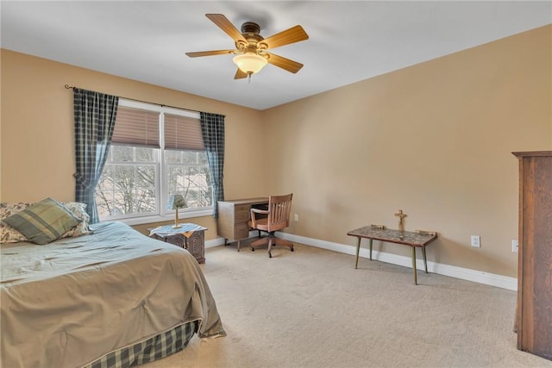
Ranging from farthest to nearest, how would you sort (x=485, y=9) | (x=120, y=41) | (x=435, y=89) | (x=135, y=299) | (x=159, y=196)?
(x=159, y=196) > (x=435, y=89) > (x=120, y=41) > (x=485, y=9) > (x=135, y=299)

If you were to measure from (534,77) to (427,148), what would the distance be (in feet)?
3.49

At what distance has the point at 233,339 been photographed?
6.14ft

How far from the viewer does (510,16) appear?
2225 mm

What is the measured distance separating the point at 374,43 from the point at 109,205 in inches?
142

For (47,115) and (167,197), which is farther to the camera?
(167,197)

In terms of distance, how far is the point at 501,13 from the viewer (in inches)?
85.7

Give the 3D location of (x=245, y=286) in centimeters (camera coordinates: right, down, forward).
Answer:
(-32, 107, 277)

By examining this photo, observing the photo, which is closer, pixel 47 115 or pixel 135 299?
pixel 135 299

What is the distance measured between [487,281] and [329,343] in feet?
6.60

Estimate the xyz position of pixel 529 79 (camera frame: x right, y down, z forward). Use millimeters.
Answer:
(2356, -971, 2467)

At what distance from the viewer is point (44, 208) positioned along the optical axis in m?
2.45

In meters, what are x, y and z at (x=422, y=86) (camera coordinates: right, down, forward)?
(1.72, -1.14, 3.11)

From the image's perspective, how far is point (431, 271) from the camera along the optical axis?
306 centimetres

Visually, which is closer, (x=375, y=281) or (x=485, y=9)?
(x=485, y=9)

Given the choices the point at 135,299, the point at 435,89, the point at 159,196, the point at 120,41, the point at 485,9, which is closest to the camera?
the point at 135,299

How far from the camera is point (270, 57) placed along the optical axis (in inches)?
92.6

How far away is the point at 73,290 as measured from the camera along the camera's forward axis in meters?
1.37

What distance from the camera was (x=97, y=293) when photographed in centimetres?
144

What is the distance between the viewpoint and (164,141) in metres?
3.83

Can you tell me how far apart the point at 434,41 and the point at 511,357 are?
8.74 ft

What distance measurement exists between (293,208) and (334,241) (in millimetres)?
936

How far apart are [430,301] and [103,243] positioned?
2849 millimetres
